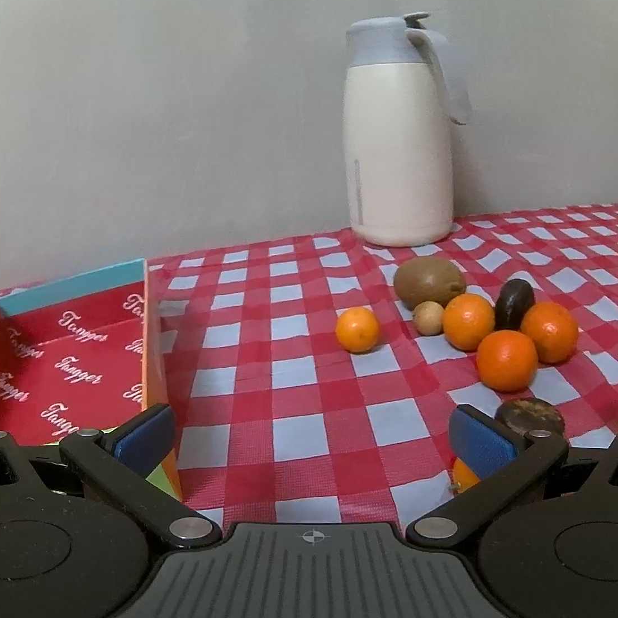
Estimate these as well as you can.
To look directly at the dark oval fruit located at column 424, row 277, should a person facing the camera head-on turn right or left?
Left
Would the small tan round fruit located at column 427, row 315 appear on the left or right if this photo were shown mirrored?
Left
